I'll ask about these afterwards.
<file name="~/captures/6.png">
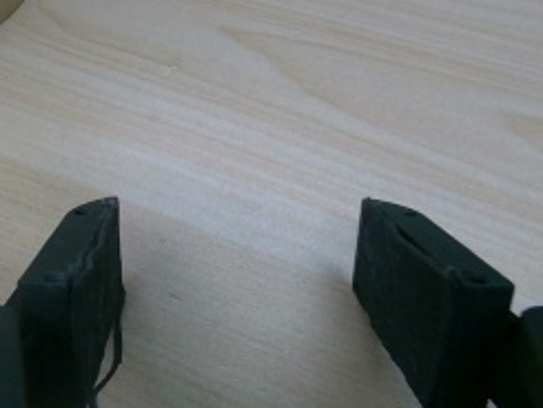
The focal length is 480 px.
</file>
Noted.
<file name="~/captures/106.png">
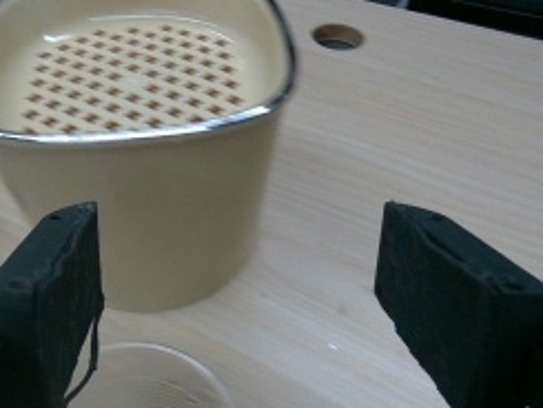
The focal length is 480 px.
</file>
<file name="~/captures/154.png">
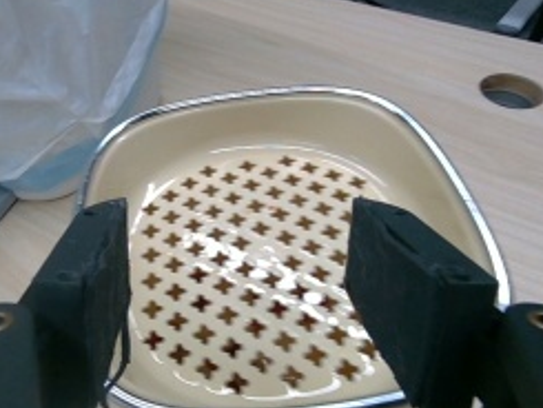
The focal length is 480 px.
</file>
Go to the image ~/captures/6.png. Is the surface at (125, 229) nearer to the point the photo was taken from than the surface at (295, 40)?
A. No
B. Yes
B
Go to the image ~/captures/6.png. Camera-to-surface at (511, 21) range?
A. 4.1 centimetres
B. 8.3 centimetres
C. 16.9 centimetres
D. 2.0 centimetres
C
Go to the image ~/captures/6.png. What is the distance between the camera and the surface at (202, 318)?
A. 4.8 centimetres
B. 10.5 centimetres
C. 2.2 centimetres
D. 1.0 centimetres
B
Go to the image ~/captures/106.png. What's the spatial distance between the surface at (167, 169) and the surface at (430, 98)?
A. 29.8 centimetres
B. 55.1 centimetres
A
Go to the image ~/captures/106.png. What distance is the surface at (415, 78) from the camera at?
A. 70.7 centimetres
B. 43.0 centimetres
B
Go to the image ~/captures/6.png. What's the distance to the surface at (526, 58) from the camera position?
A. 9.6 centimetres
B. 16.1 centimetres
B
